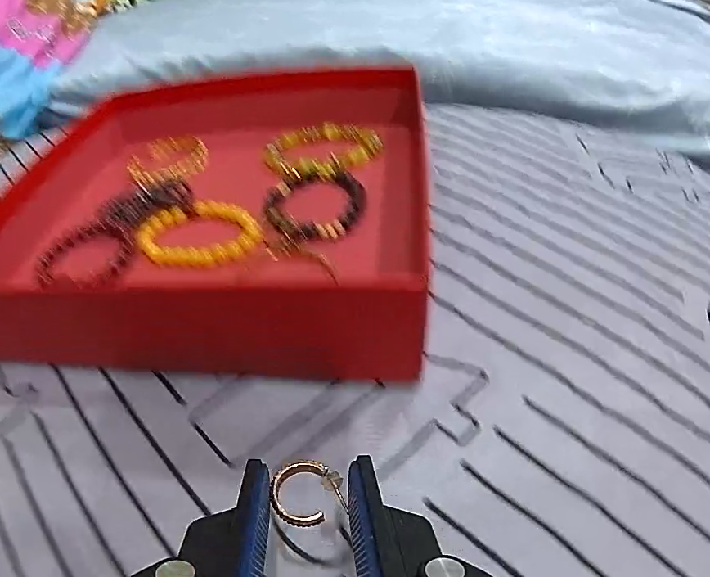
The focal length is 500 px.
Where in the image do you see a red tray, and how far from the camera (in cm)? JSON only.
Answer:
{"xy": [177, 334], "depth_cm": 17.8}

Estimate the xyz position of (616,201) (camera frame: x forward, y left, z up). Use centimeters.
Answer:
(28.5, -16.3, 5.8)

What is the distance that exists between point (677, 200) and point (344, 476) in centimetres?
28.8

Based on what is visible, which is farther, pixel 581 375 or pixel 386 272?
pixel 386 272

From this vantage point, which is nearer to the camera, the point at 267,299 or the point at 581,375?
the point at 267,299

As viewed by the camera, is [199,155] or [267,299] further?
[199,155]

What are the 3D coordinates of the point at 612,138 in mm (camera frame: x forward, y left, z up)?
(360, -207, 125)

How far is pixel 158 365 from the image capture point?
19.4 cm

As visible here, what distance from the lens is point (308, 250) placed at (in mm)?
253

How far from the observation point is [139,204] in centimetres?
28.9

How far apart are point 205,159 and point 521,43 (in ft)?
1.09

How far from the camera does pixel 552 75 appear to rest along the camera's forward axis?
408 mm

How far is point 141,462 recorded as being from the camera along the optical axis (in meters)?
0.17

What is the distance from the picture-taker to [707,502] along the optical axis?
14.0cm

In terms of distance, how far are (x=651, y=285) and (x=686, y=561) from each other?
0.14 meters

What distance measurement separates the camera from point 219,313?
0.551 feet

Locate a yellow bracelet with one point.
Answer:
(198, 233)

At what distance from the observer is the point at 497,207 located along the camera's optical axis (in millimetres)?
278

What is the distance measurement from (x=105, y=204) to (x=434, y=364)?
0.23 metres
